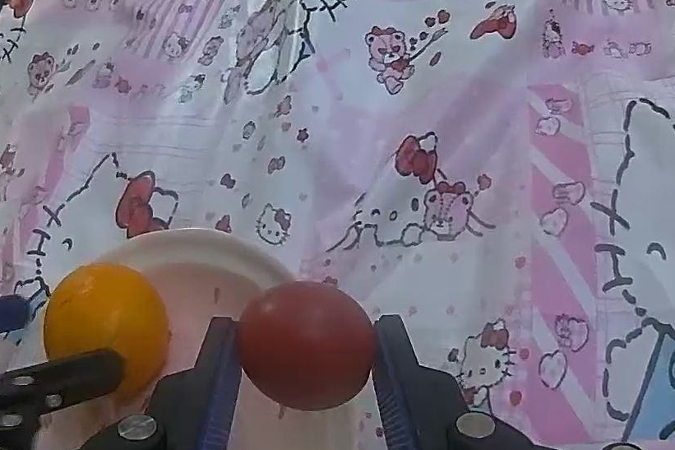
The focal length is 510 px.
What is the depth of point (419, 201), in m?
0.219
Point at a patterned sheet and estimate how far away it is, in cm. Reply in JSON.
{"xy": [607, 92], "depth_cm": 19.9}
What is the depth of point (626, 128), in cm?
18.3
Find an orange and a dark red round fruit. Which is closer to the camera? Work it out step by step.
Orange: pixel (104, 308), depth ~ 20.0 cm
Dark red round fruit: pixel (306, 345), depth ~ 10.5 cm
Depths: 10.5 < 20.0
Answer: dark red round fruit
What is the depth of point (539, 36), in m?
0.231
